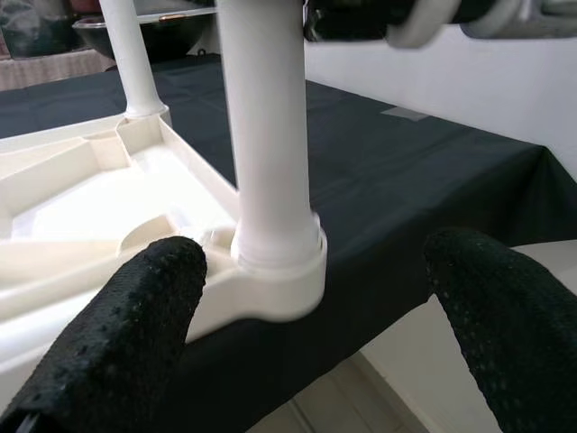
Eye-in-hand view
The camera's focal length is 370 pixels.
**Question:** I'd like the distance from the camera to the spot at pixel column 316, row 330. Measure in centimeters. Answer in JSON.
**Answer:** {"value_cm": 25.4}

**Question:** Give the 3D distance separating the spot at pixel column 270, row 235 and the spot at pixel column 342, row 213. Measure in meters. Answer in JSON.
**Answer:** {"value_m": 0.091}

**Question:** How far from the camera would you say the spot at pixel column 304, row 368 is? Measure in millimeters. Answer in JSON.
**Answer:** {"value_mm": 259}

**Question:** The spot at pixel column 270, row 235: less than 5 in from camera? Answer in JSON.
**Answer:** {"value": false}

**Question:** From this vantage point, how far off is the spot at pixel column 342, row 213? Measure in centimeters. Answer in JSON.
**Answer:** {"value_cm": 29.1}

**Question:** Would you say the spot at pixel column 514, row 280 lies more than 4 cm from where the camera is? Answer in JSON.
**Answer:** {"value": true}

